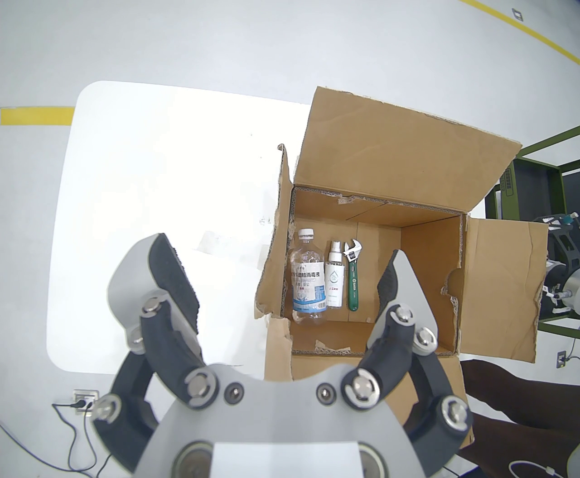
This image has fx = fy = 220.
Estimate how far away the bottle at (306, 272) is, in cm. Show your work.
Actual span ≈ 17.9 cm
Endpoints: (305, 228), (309, 322)
Apparent span = √((309 − 305)² + (322 − 228)²) = 94 px
Depth = focal length × actual span ÷ apparent span = 220 × 17.9 ÷ 94 = 41.9 cm
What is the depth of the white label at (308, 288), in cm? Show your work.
Actual span ≈ 8.9 cm
Endpoints: (307, 263), (310, 312)
Apparent span = √((310 − 307)² + (312 − 263)²) = 49 px
Depth = focal length × actual span ÷ apparent span = 220 × 8.9 ÷ 49 = 40.0 cm
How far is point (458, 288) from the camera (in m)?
0.349
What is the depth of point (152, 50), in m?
1.041
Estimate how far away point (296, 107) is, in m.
0.489
